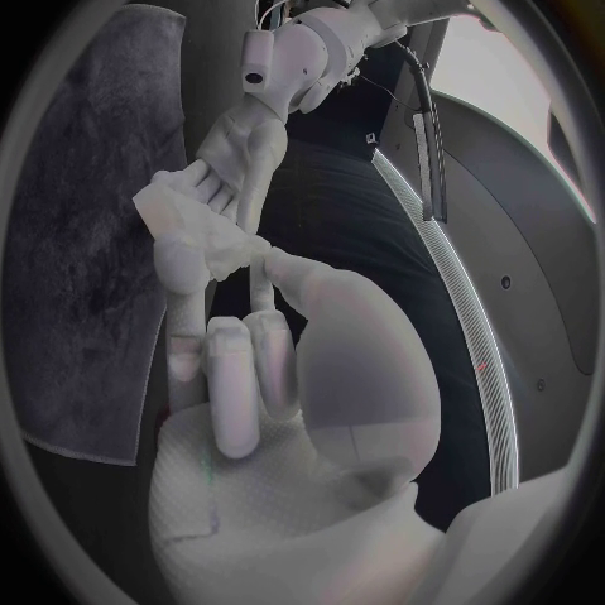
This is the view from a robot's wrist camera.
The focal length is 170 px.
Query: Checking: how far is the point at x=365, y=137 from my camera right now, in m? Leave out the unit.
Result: 1.95
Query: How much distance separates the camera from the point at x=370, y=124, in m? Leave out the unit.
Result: 1.84
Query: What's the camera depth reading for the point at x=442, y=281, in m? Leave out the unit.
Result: 1.26
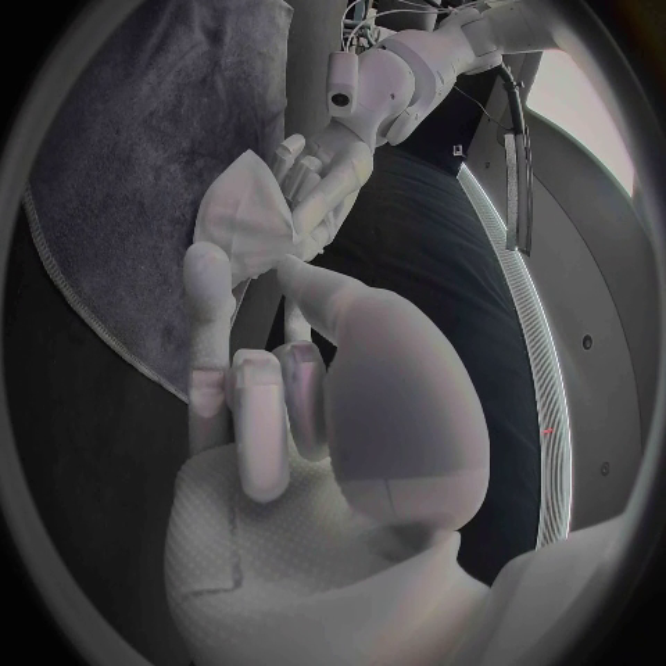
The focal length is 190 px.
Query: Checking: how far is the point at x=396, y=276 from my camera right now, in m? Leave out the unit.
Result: 1.07
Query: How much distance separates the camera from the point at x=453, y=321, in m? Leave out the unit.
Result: 1.00
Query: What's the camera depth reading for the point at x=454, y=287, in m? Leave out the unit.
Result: 1.09
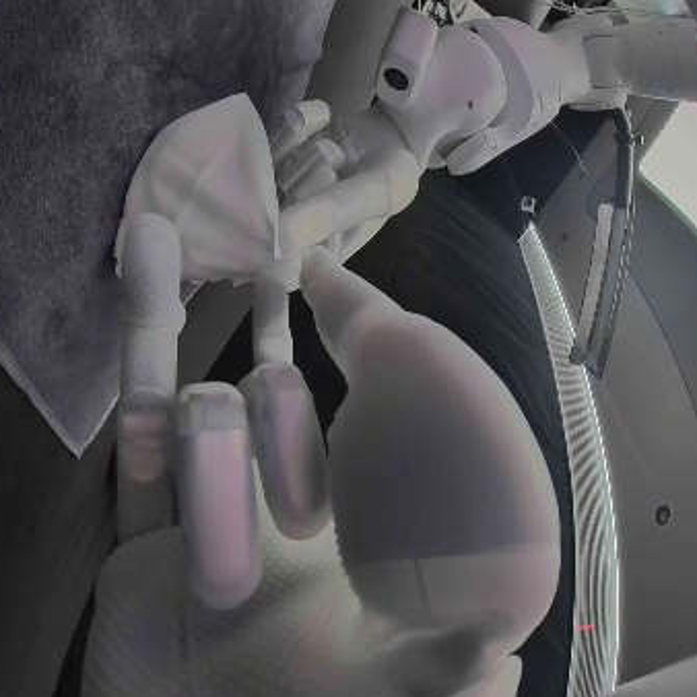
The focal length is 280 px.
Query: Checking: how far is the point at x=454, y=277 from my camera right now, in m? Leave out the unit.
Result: 1.57
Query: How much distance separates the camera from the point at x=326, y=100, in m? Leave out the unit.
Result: 0.33
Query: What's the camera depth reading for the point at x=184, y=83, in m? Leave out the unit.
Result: 0.11
